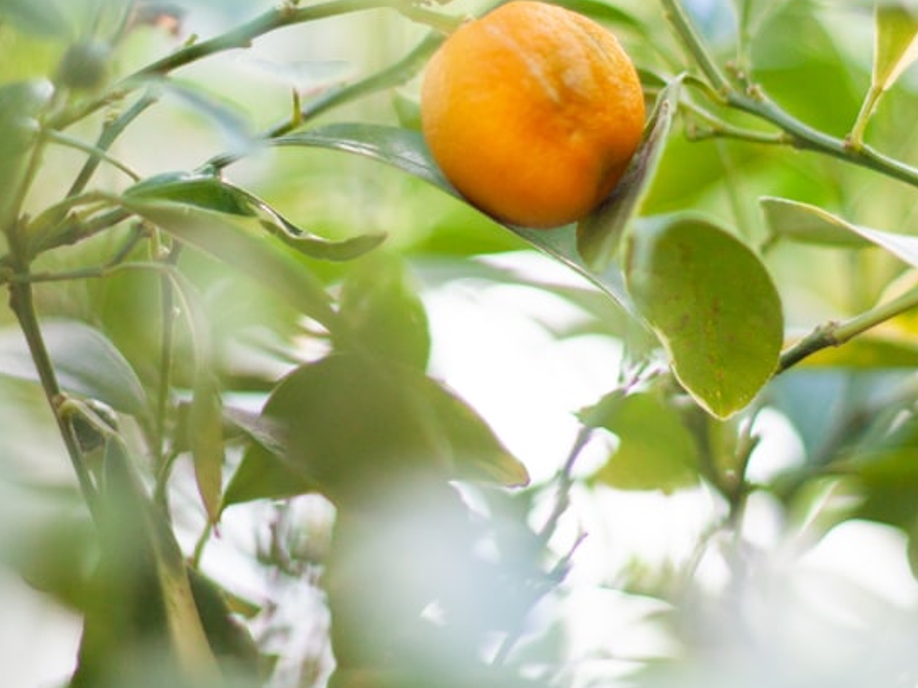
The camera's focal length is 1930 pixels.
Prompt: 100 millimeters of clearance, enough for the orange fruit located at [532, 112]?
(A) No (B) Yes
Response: B

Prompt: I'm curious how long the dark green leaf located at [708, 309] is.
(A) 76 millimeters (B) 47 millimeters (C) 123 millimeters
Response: B

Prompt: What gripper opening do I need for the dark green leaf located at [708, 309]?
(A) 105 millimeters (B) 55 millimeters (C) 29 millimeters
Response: C

